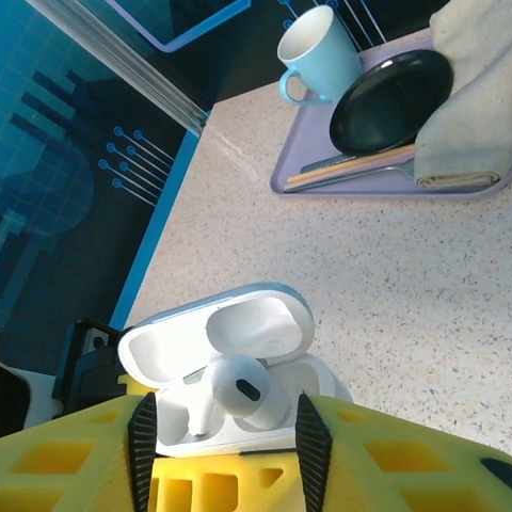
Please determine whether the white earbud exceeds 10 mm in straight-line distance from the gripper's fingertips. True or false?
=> True.
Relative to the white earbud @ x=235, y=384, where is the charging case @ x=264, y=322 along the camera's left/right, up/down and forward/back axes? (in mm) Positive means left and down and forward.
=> -8, -17, -3
